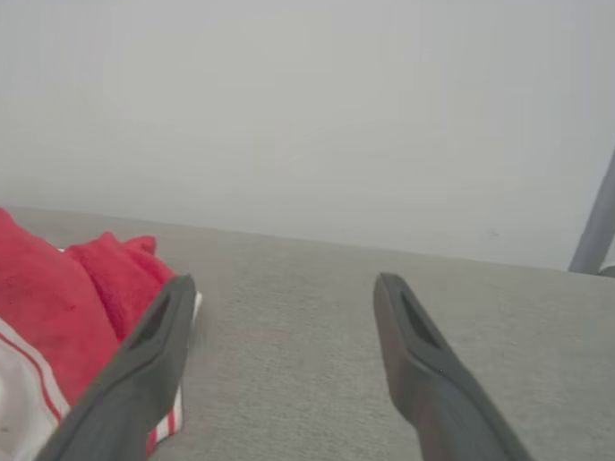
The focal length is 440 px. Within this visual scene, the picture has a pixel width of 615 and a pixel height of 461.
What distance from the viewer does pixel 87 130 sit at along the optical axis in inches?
22.91

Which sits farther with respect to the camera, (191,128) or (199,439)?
(191,128)

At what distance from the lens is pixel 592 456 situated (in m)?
0.255

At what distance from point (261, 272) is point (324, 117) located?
23.6 centimetres

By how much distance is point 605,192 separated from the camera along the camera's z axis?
56.9 centimetres

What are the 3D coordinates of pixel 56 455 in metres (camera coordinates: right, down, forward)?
(-0.036, 0.032, 0.061)

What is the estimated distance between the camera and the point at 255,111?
54.0 centimetres

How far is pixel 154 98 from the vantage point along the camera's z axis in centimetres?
54.8

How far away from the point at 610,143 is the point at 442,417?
0.539 m

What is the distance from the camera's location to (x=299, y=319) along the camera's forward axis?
335 millimetres

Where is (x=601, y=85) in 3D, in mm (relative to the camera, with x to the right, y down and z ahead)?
(307, -152, 473)

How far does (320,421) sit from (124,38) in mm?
486

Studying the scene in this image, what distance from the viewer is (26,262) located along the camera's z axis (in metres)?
0.214

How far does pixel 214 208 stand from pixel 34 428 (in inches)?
16.30

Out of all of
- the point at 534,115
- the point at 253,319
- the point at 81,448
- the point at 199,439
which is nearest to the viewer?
the point at 81,448

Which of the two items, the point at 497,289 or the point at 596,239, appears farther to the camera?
the point at 596,239

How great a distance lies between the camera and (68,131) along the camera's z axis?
0.587 m

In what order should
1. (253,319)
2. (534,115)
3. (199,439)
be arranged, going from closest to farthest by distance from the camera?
1. (199,439)
2. (253,319)
3. (534,115)

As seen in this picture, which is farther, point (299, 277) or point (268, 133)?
point (268, 133)

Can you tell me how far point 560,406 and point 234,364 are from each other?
0.667 feet

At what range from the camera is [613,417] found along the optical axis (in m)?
0.280

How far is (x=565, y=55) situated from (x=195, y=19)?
404 millimetres

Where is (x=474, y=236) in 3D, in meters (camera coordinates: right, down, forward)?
(0.213, 0.008, 0.589)
